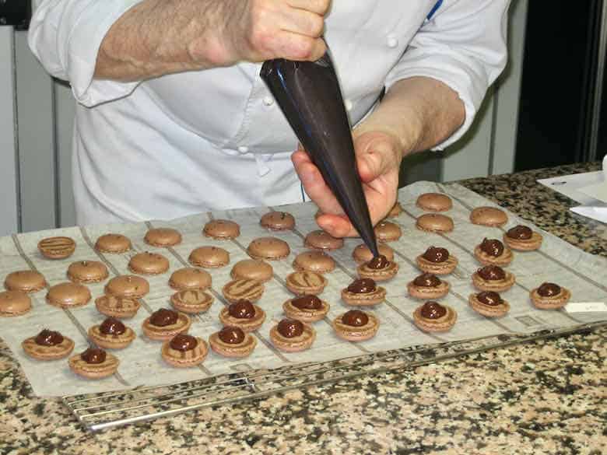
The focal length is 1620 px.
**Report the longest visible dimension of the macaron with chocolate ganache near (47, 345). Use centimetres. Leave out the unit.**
5.2

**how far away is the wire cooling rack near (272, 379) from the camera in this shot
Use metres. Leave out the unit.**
1.570

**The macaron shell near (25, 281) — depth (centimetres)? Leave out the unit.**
176.8

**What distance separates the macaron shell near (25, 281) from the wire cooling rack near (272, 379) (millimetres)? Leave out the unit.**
349

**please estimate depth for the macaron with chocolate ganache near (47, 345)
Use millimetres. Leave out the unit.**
1621

